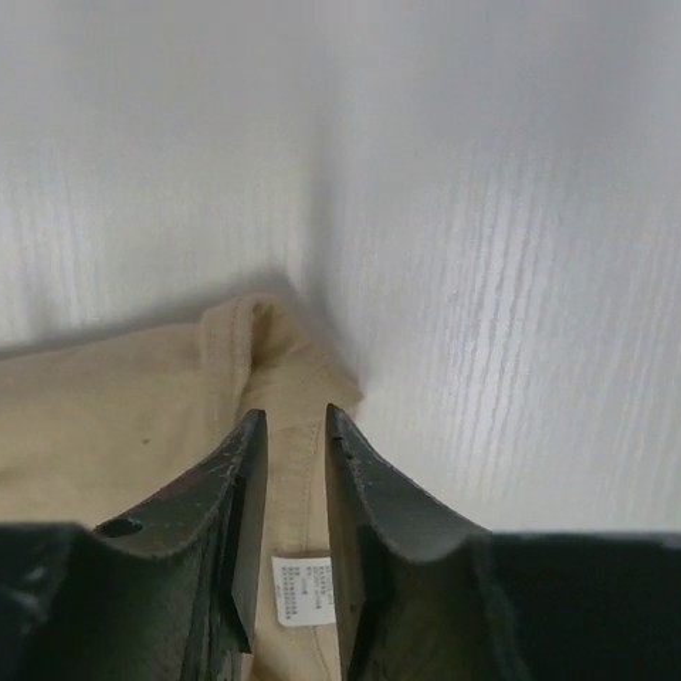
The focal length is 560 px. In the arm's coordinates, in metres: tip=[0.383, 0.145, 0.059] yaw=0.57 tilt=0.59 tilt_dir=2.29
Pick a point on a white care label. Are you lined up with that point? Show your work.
White care label: pixel (302, 580)
Going straight down, the gripper lands at: (309, 373)
Offset right in the image ≈ -0.002 m
Offset up in the image ≈ -0.087 m
Image right, in the arm's axes = (cos(yaw), sin(yaw)) = (cos(0.57), sin(0.57)) = (0.842, 0.540)
Image up, in the arm's axes = (-sin(yaw), cos(yaw)) = (-0.540, 0.842)
Move = offset right × image right + offset up × image up = -0.002 × (0.842, 0.540) + (-0.087) × (-0.540, 0.842) = (0.045, -0.074) m
Goal = tip + move = (0.383, 0.145) + (0.045, -0.074) = (0.428, 0.071) m
Length of the move = √(0.045² + (-0.074)²) = 0.087 m
Lined up (within 0.02 m)? 0.087 ≥ 0.02, so no
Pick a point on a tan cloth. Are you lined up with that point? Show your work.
Tan cloth: pixel (73, 433)
Going straight down, the gripper lands at: (309, 373)
Offset right in the image ≈ -0.084 m
Offset up in the image ≈ -0.026 m
Image right, in the arm's axes = (cos(yaw), sin(yaw)) = (cos(0.57), sin(0.57)) = (0.842, 0.540)
Image up, in the arm's axes = (-sin(yaw), cos(yaw)) = (-0.540, 0.842)
Move = offset right × image right + offset up × image up = -0.084 × (0.842, 0.540) + (-0.026) × (-0.540, 0.842) = (-0.057, -0.067) m
Goal = tip + move = (0.383, 0.145) + (-0.057, -0.067) = (0.326, 0.078) m
Length of the move = √((-0.057)² + (-0.067)²) = 0.088 m
Lined up (within 0.02 m)? 0.088 ≥ 0.02, so no
